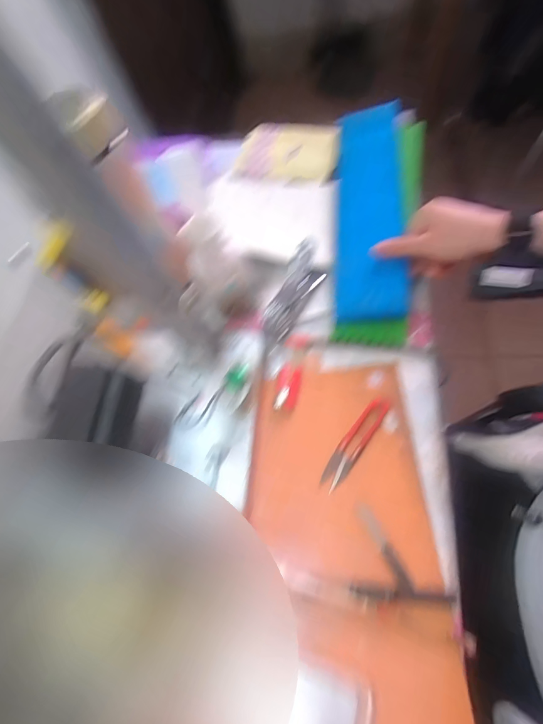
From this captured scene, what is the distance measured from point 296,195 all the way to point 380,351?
27.7cm

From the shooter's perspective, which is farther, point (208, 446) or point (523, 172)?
point (523, 172)

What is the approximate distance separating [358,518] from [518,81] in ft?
3.573

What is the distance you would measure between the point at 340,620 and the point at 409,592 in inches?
2.50

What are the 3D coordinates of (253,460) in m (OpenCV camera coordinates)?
(-0.019, 0.103, 0.371)

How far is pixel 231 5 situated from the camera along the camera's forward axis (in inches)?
59.96

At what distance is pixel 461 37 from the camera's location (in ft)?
3.983

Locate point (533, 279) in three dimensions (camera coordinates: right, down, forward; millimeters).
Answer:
(241, -76, 328)

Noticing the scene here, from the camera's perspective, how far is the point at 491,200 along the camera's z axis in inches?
51.57

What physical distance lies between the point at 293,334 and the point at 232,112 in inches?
54.66

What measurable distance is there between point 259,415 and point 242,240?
0.321 m

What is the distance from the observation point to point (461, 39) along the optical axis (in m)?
1.224

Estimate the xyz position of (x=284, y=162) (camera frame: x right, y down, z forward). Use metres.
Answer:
(0.020, -0.303, 0.543)

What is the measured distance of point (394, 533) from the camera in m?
0.330

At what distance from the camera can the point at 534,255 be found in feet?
1.087

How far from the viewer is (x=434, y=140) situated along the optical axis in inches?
43.45

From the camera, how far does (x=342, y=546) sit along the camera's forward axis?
33.0 cm

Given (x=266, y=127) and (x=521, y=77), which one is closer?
(x=266, y=127)

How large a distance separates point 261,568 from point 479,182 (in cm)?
144.9

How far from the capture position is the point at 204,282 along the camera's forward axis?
395 millimetres

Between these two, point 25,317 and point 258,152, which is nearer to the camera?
point 25,317

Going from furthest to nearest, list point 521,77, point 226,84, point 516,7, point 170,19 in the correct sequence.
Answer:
point 226,84 > point 170,19 > point 521,77 > point 516,7

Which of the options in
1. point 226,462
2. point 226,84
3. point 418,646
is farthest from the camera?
point 226,84
